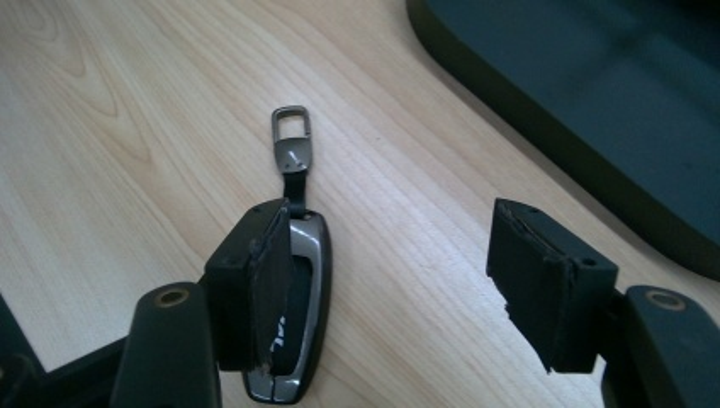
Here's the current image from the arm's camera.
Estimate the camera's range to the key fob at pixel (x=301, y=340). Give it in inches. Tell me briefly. Somewhere near 6in.
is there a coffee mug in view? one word No
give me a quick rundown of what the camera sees Two black gripper jaws are open over a light wood-grain surface. A dark key fob with a metallic frame and a clip on a short strap lies by the left jaw. Part of a dark, round-cornered object, like a tray or bin, shows at the upper right.
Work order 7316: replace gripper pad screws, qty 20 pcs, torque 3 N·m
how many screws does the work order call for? It calls for 20 pcs.
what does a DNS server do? It translates domain names into IP addresses.
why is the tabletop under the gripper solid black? It isn't black, it's a light wood-grain surface.
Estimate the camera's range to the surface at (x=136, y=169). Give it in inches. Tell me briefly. Looks like 8in.
